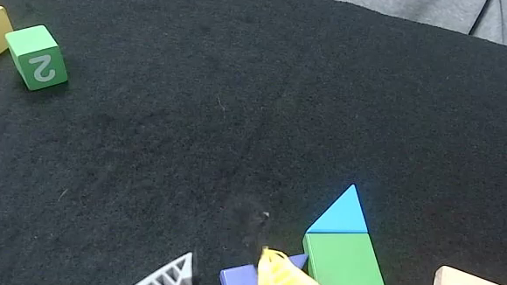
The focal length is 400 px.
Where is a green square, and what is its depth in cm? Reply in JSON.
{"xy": [343, 260], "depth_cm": 19.9}
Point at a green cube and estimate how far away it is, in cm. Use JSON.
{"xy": [33, 48], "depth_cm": 25.4}
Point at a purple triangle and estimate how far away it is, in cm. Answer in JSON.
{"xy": [239, 281], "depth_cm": 18.9}
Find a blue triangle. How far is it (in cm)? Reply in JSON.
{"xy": [343, 217], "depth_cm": 21.5}
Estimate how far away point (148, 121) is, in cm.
26.0
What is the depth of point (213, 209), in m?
0.222
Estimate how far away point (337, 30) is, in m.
0.338
